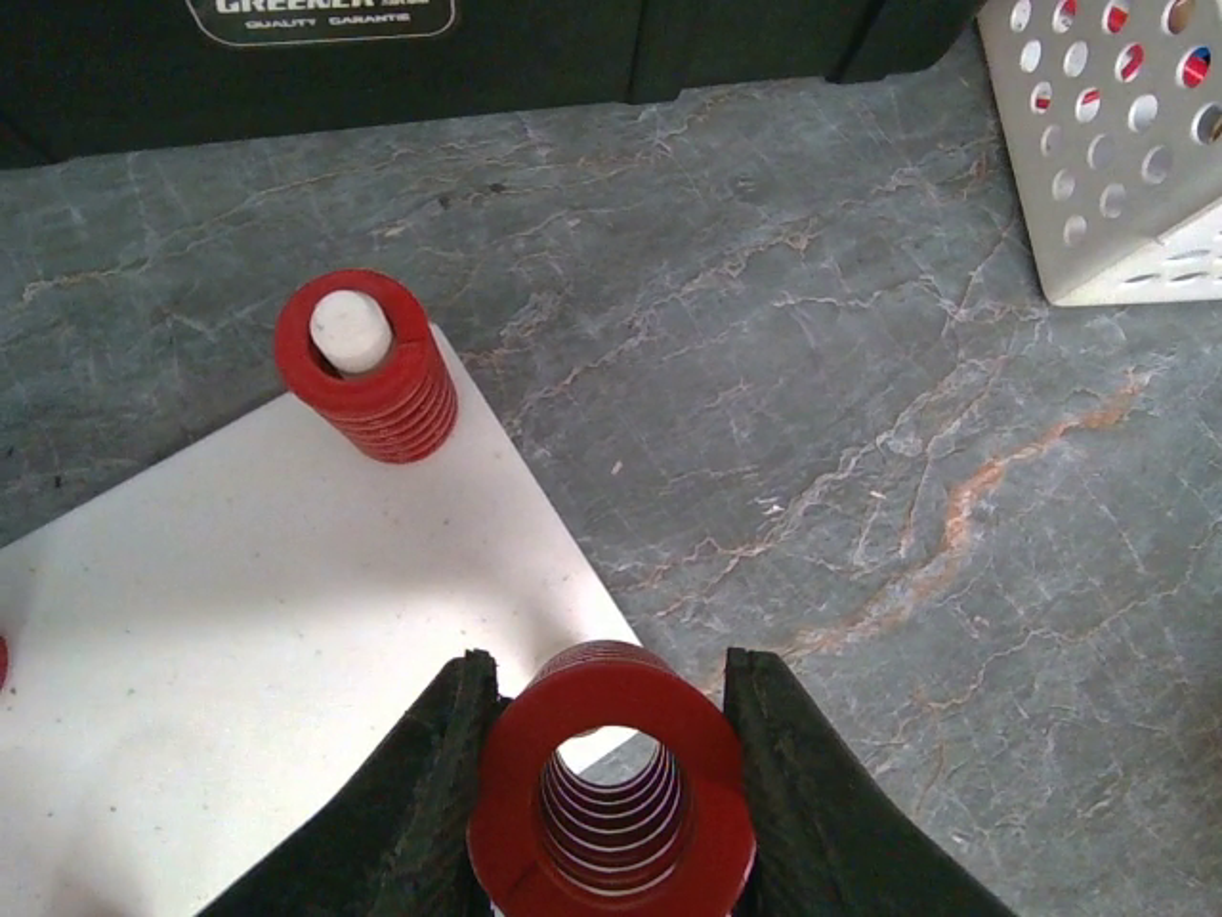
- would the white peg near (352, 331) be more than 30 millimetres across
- nope
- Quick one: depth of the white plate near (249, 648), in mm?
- about 177 millimetres
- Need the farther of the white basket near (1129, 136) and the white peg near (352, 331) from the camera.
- the white basket
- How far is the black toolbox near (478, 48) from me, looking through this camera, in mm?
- about 207 millimetres
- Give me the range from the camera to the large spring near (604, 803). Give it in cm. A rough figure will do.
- about 10 centimetres
